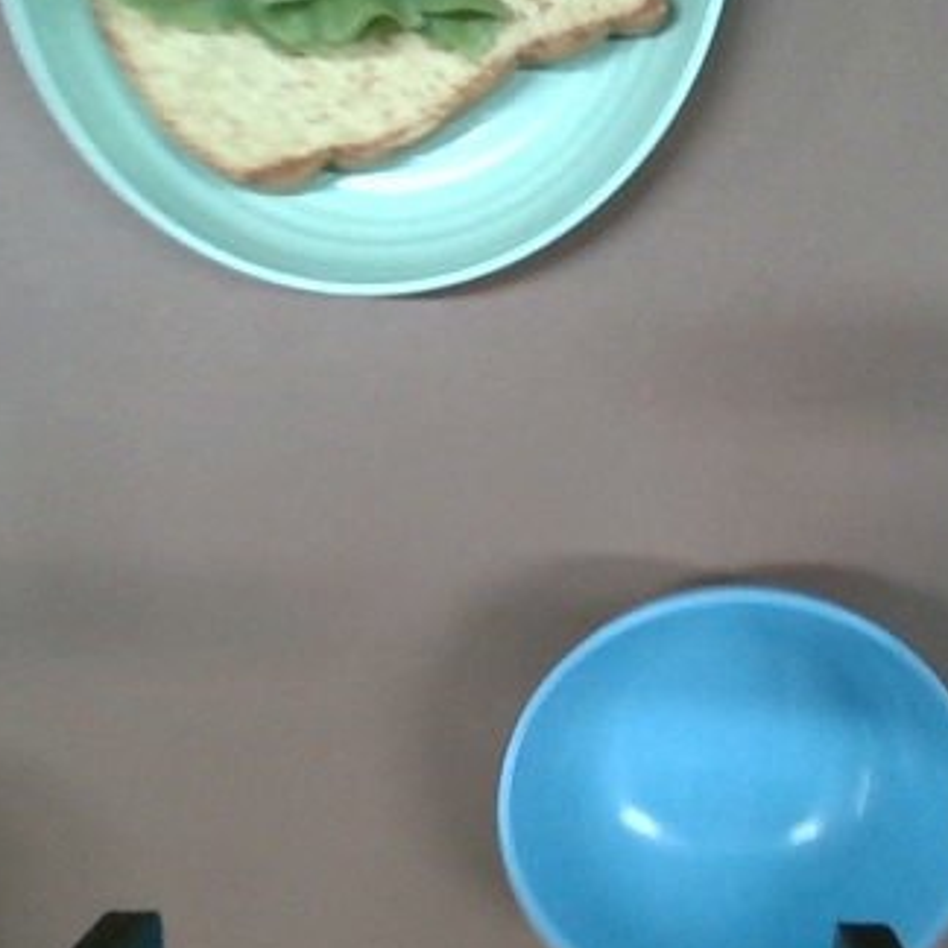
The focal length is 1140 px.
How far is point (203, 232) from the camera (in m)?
0.322
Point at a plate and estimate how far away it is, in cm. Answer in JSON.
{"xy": [454, 212], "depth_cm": 32.7}
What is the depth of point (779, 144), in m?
0.325
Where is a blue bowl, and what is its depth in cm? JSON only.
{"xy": [741, 773], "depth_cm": 36.8}
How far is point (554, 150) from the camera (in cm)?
32.0
